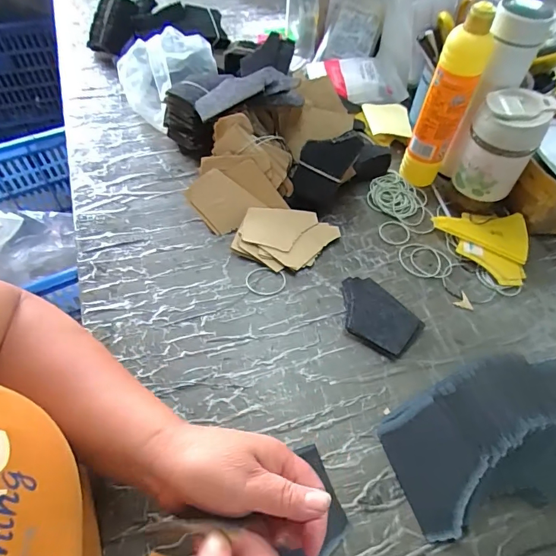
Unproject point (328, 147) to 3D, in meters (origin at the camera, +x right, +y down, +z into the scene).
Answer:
(0.065, -0.168, 0.531)

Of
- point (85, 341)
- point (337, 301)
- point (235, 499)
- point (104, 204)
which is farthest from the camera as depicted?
point (104, 204)

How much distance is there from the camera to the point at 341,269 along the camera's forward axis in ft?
1.715

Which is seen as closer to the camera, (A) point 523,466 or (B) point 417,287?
(A) point 523,466

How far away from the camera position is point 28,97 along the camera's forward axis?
1.315 m

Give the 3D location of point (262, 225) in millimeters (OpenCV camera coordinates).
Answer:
(-19, -67, 529)

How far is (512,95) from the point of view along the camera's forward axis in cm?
48.5

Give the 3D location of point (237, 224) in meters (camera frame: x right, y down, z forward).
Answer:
(-0.053, -0.071, 0.546)

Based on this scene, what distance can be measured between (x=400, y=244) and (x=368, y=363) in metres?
0.181

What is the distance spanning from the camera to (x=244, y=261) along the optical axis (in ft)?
1.704

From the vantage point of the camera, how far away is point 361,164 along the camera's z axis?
1.915 feet

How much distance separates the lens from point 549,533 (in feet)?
1.179

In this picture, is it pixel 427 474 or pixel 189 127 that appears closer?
pixel 427 474

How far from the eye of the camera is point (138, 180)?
0.590 metres

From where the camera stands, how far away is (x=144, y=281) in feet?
1.621

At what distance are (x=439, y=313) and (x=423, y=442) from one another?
16.4 cm

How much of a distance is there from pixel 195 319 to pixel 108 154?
1.033 feet

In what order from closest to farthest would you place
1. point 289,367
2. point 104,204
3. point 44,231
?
point 289,367, point 104,204, point 44,231

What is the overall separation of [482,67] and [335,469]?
0.480 metres

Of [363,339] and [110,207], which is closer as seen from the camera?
[363,339]

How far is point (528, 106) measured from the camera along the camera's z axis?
478 millimetres

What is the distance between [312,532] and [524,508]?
0.737ft

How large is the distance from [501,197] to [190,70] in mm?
497
